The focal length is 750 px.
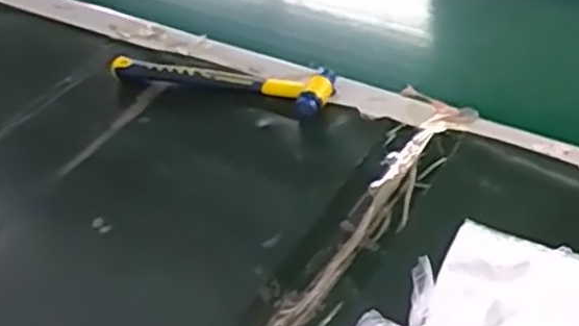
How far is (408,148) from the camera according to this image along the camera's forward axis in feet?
2.242

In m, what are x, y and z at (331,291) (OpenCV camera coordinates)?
(0.034, 0.100, 0.586)

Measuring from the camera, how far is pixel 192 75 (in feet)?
2.652

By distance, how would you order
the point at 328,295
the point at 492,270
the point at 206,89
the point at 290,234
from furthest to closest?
the point at 206,89 > the point at 290,234 > the point at 328,295 > the point at 492,270

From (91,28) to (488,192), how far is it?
54.0cm

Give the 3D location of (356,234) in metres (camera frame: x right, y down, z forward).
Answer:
(0.056, 0.060, 0.620)

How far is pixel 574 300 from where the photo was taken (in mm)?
466

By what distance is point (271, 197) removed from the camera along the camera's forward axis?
0.686 meters

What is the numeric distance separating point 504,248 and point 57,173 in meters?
0.447

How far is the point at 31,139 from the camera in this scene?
31.49 inches

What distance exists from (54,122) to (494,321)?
0.529 metres

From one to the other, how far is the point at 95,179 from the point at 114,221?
0.191 feet

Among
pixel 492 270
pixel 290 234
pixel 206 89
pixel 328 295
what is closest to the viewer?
pixel 492 270

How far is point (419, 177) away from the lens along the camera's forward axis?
0.642 m

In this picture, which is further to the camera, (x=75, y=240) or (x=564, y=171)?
(x=75, y=240)

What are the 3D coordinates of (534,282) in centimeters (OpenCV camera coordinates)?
(16.7, 8.2, 49.3)

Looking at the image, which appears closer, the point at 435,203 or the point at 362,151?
the point at 435,203

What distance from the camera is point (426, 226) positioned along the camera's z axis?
0.608 m

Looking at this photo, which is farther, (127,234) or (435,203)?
(127,234)

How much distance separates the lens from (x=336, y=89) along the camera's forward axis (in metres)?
0.768

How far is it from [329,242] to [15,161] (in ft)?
1.109

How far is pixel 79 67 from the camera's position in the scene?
0.871 meters

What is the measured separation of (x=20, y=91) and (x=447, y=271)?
0.547 meters
